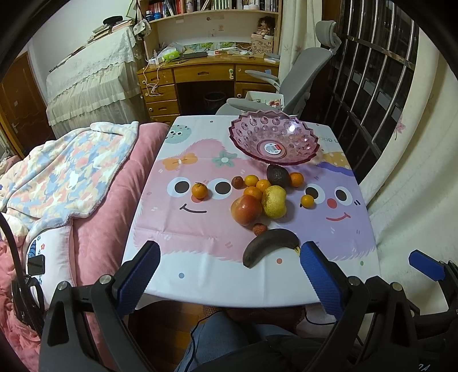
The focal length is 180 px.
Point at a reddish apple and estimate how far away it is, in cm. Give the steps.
Location: (247, 208)
Opposite edges: (233, 219), (258, 200)
Apparent size = √((258 - 233)² + (219 - 200)²) = 31 px
True size ≈ 6.6 cm
Distance from the camera = focal length · true size / apparent size = 180 · 6.6 / 31 = 38.3 cm
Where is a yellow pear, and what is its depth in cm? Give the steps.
Location: (274, 197)
Opposite edges: (273, 185), (274, 218)
Apparent size = √((274 - 273)² + (218 - 185)²) = 33 px
True size ≈ 7.2 cm
Distance from the camera = focal length · true size / apparent size = 180 · 7.2 / 33 = 39.3 cm
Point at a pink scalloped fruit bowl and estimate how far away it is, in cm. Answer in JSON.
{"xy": [272, 137], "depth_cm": 57.7}
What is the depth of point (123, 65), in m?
1.008
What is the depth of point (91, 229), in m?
0.524
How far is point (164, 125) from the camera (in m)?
0.883
